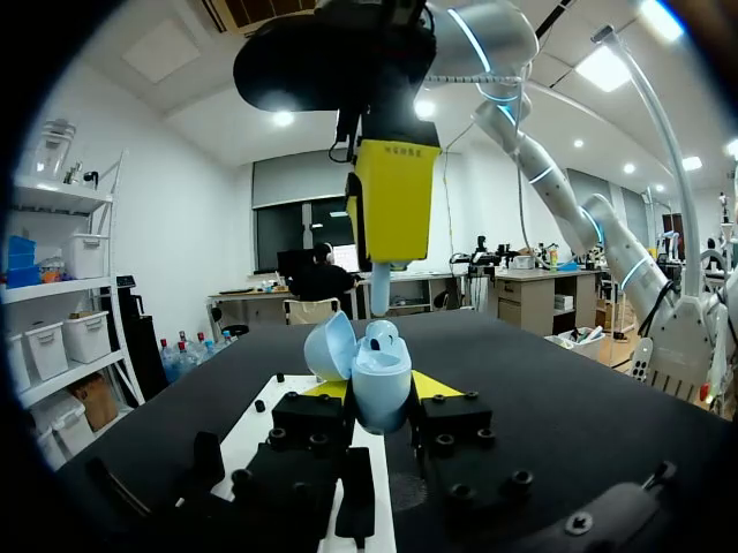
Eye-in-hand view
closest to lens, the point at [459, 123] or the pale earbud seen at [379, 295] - The pale earbud seen at [379, 295]
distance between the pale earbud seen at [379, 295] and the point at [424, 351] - 0.4 metres
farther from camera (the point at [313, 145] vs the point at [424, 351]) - The point at [313, 145]
